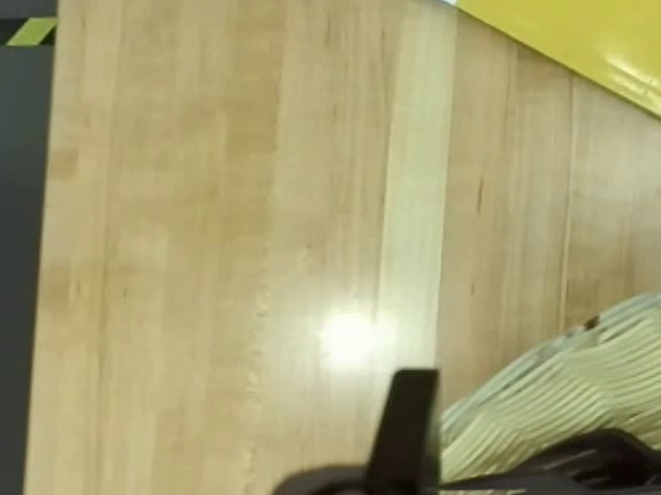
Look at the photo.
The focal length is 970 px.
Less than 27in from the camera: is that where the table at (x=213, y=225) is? yes
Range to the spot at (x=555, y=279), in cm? 36.9cm
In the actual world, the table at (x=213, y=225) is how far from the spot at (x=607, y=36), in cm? 19.5cm
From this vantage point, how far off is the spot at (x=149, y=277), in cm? 46.9cm
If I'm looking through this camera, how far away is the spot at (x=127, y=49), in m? 0.482m
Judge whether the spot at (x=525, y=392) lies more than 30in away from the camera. no
